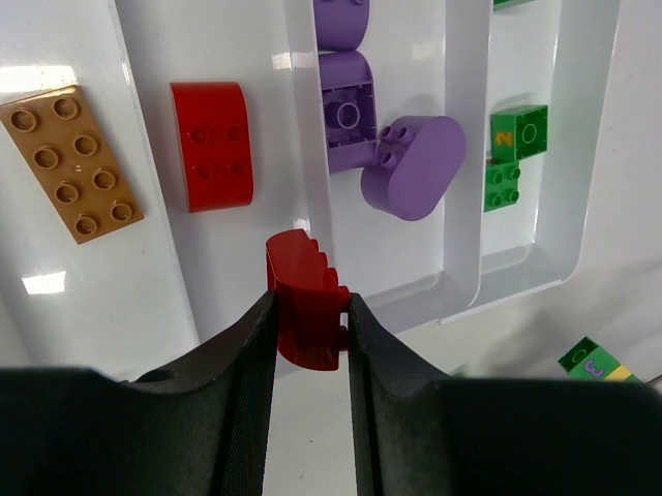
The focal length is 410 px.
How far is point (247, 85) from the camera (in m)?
0.204
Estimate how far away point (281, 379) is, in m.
0.275
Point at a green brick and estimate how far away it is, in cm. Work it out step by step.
Position in the image: (520, 126)
Opposite edges: (519, 108), (521, 159)
Size in the image = √((521 − 519)² + (159 − 108)²) = 51 px
True size ≈ 3.4 cm
Depth = focal length × true size ÷ size in the image = 410 × 3.4 ÷ 51 = 27.3 cm
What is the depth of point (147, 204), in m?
0.201
